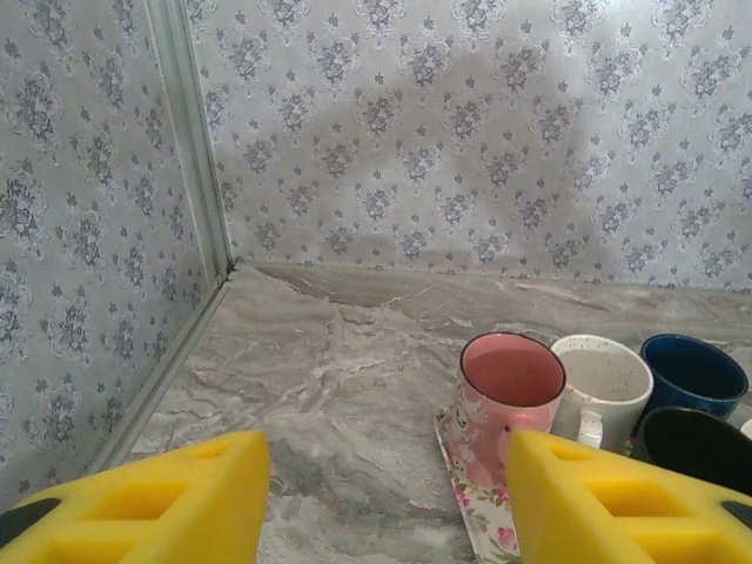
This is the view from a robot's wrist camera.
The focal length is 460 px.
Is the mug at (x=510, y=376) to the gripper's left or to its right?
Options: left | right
right
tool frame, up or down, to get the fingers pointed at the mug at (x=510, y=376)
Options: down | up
down
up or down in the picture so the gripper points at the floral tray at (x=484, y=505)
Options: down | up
down
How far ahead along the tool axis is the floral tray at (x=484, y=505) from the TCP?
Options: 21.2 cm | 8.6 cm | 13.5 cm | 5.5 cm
21.2 cm
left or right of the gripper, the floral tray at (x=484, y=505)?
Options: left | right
right
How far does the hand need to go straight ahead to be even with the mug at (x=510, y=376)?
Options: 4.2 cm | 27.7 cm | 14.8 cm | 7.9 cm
27.7 cm
